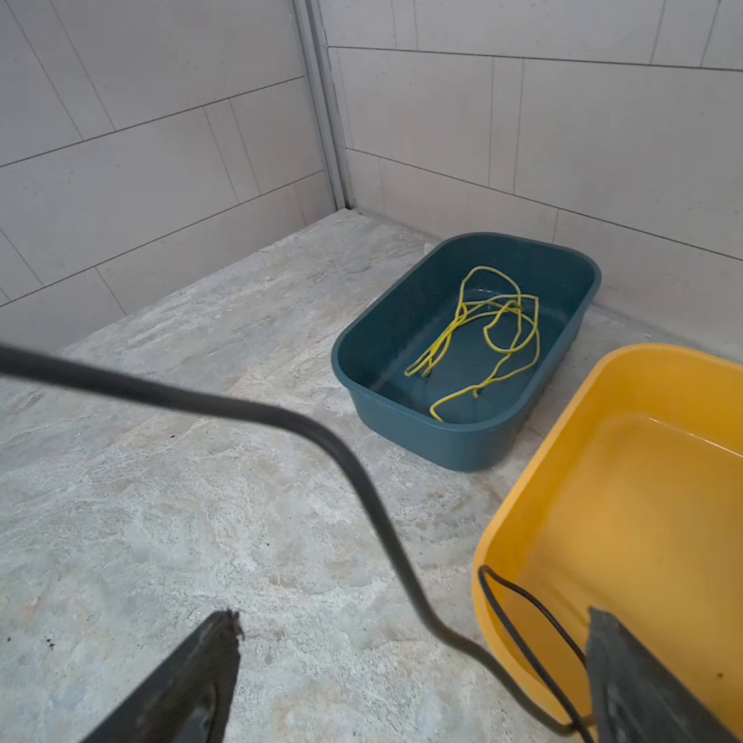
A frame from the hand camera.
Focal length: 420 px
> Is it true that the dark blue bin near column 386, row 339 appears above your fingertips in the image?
Yes.
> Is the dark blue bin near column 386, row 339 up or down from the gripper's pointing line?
Move down.
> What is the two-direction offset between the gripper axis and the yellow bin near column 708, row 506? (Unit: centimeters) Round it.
Go 21 cm to the right and 11 cm down.
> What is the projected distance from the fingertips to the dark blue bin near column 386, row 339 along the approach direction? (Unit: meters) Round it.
Approximately 0.32 m.
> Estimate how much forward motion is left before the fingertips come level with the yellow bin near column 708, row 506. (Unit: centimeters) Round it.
Approx. 16 cm.
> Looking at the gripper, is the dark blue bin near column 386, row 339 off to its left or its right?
For the dark blue bin near column 386, row 339, it's left.
